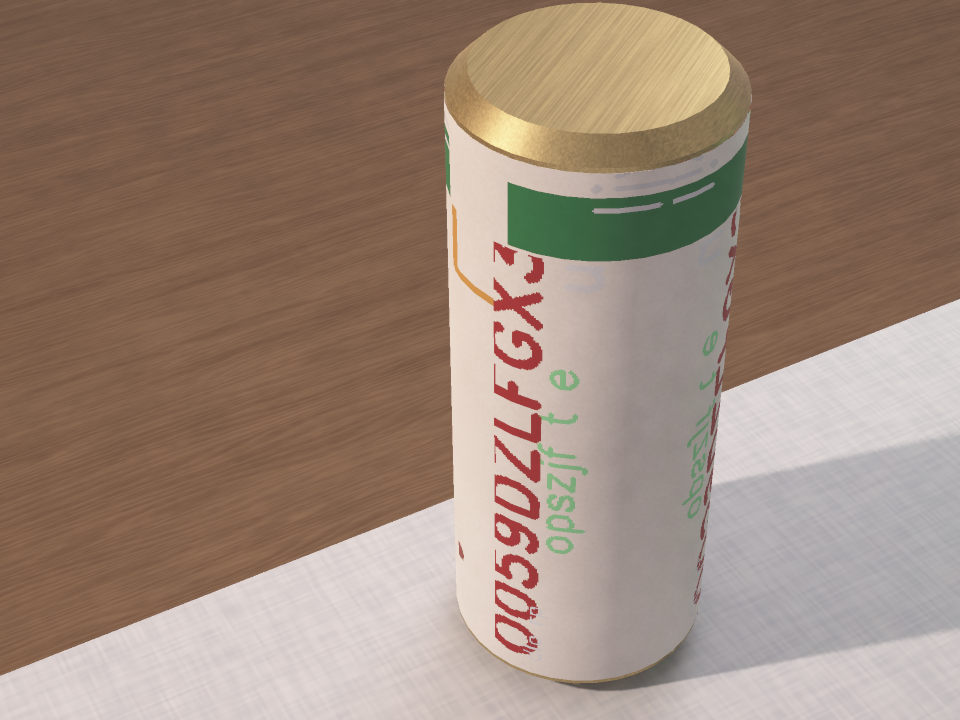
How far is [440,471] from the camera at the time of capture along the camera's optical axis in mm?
1746

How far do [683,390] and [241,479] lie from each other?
1.457 m

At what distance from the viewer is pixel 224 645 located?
371 millimetres

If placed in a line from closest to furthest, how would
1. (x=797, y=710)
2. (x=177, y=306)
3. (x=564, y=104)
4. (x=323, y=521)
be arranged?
(x=564, y=104), (x=797, y=710), (x=323, y=521), (x=177, y=306)

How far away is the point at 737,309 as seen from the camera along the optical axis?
1.950 meters

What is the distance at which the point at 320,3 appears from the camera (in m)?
2.530

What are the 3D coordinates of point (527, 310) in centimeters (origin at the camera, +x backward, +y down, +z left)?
(-30.0, -0.9, -0.8)

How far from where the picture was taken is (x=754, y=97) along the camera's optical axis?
231.1 centimetres

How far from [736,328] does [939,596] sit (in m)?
1.556

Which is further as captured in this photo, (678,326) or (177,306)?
(177,306)

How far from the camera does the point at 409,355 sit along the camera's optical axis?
1.892 meters

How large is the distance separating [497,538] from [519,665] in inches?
1.36

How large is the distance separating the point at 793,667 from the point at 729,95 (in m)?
0.135

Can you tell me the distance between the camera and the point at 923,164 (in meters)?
2.180

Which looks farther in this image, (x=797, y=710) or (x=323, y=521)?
(x=323, y=521)

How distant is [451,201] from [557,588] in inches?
3.30

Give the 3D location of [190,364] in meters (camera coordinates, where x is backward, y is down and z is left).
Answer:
(-1.883, 0.005, 0.316)

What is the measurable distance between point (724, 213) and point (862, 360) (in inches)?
6.32

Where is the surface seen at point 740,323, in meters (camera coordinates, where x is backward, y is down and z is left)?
(-1.930, -0.041, -0.291)

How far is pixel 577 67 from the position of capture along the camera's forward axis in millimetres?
295

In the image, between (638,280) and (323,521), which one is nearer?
(638,280)

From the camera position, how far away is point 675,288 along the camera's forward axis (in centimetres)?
29.7

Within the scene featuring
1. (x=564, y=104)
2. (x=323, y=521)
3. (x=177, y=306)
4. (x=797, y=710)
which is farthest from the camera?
(x=177, y=306)
